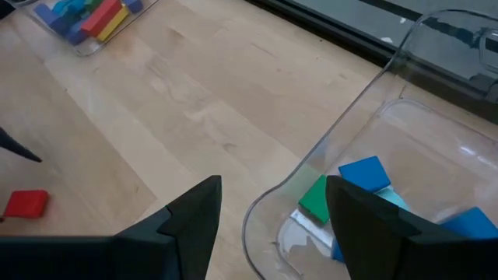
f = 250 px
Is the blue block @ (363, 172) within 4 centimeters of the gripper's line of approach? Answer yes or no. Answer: No.
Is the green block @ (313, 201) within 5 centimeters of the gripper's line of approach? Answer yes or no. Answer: No.
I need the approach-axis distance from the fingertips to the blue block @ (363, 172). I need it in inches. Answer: 5 inches.
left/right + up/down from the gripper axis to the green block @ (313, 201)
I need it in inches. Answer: 2 inches right / 3 inches down.
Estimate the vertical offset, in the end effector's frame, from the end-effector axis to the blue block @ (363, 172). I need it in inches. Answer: 2 inches down.
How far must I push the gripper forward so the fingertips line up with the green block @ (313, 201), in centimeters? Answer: 11 centimeters.
